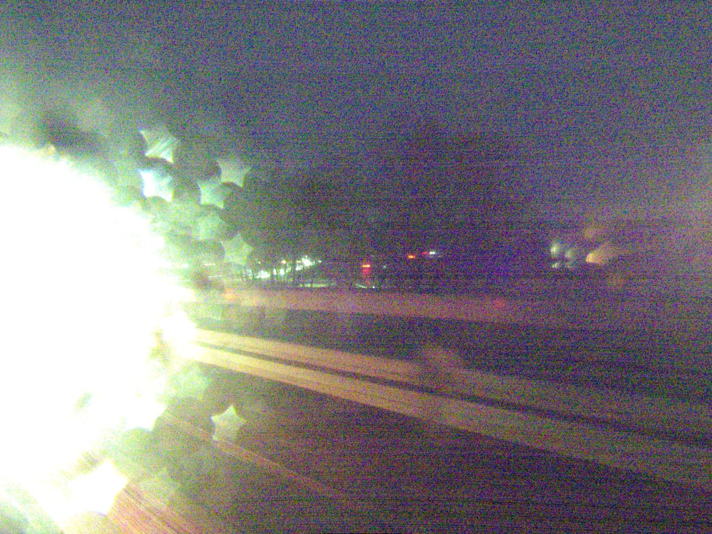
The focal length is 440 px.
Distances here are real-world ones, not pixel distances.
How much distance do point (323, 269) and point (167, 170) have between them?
12.4 metres

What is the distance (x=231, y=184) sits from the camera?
97.5 feet

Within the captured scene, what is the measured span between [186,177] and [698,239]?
42.6 metres

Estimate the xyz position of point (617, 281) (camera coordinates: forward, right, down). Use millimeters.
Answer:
(33143, 19719, 1060)

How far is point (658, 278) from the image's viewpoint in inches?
1395

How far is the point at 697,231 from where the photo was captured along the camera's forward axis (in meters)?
39.2

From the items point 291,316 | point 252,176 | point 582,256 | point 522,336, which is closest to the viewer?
point 522,336

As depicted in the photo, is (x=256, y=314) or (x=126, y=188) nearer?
(x=256, y=314)

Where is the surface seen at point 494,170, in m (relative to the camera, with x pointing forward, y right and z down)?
(25.02, 7.83, -5.29)

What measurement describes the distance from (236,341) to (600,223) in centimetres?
2895

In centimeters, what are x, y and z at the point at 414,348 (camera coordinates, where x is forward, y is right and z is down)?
(2845, 372, 507)

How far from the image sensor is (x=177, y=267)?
104 ft

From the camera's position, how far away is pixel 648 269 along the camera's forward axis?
34.0 meters

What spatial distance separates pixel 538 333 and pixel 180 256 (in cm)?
2730

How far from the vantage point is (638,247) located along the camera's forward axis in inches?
1361

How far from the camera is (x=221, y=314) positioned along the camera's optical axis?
509 cm

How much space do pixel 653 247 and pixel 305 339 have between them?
2757 centimetres

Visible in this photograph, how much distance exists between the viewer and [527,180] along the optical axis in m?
24.3

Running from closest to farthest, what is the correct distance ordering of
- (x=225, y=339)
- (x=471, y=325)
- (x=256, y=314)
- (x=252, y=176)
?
(x=471, y=325) < (x=256, y=314) < (x=225, y=339) < (x=252, y=176)

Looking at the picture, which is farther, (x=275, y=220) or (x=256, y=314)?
(x=275, y=220)

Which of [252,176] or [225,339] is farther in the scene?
[252,176]

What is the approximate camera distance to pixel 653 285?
33579 millimetres

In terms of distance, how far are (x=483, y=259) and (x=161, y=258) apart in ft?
63.2
